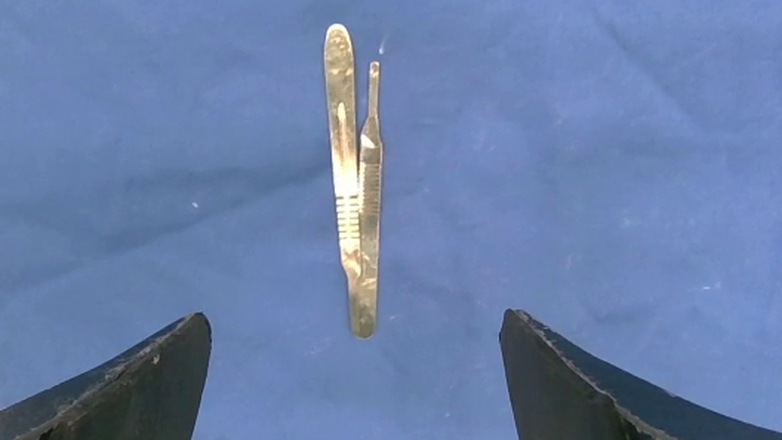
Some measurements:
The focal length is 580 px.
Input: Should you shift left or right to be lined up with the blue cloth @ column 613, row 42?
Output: Right
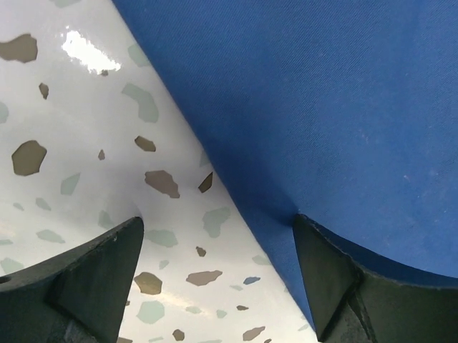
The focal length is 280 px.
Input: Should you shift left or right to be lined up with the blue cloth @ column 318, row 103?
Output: Right
